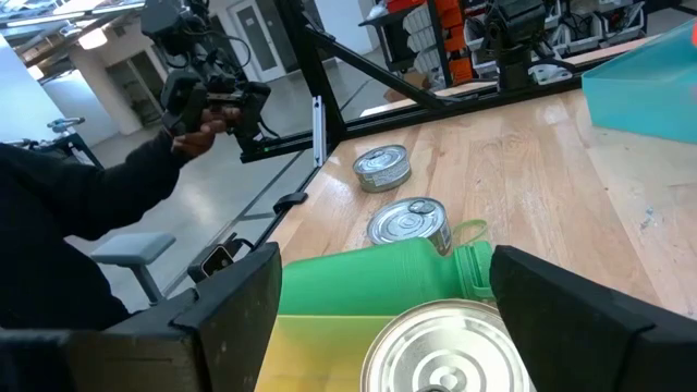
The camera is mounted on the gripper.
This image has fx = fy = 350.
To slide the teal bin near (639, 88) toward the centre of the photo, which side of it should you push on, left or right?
right
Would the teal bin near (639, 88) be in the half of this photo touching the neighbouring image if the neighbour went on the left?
no
